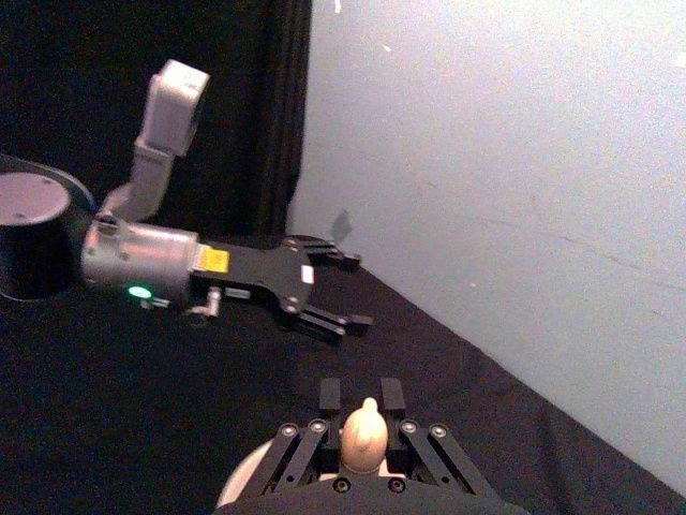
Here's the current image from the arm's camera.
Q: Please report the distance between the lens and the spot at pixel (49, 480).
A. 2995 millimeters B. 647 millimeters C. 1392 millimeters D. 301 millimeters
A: D. 301 millimeters
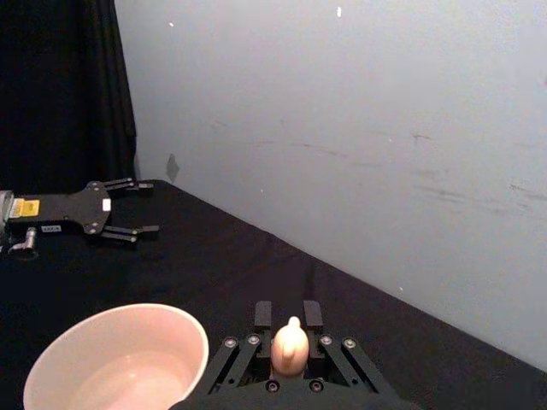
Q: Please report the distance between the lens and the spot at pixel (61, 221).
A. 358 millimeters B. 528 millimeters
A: A. 358 millimeters
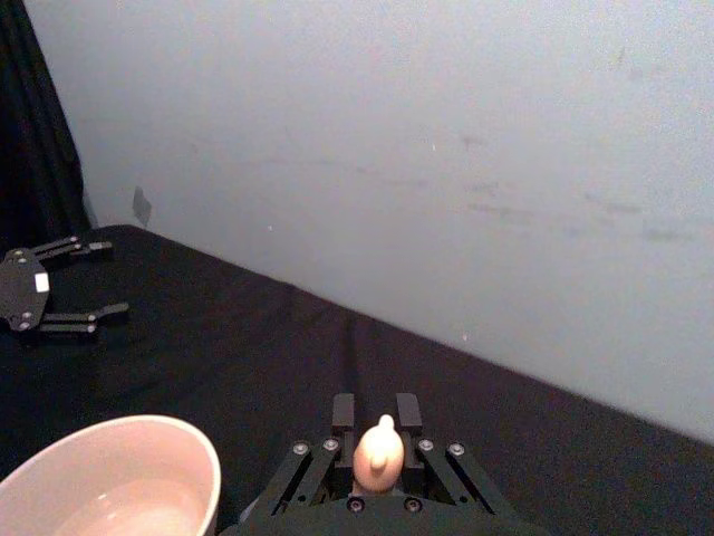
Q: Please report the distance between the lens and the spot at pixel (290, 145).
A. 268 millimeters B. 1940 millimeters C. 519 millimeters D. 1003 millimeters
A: C. 519 millimeters
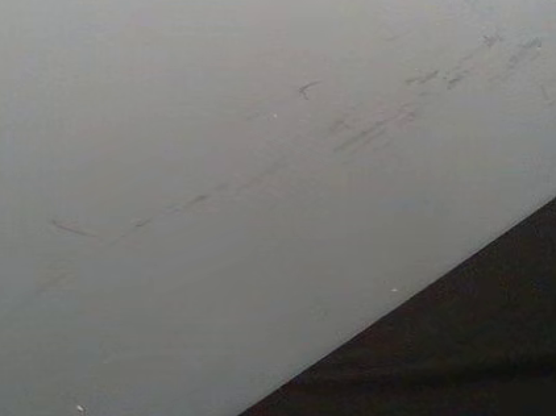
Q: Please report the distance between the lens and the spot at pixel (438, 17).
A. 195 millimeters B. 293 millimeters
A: B. 293 millimeters
